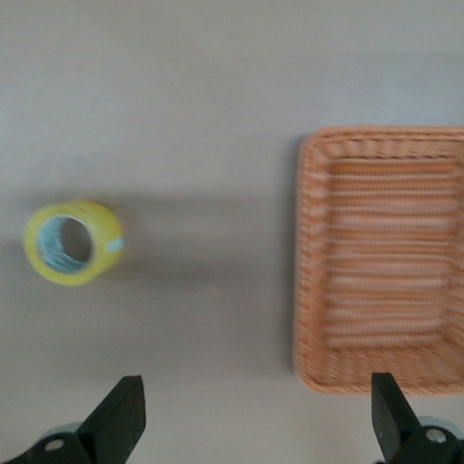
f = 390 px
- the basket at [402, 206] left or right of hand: Right
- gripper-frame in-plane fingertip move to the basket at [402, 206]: 17 cm to the right and 6 cm up
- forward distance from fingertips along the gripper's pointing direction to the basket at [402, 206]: 36 cm
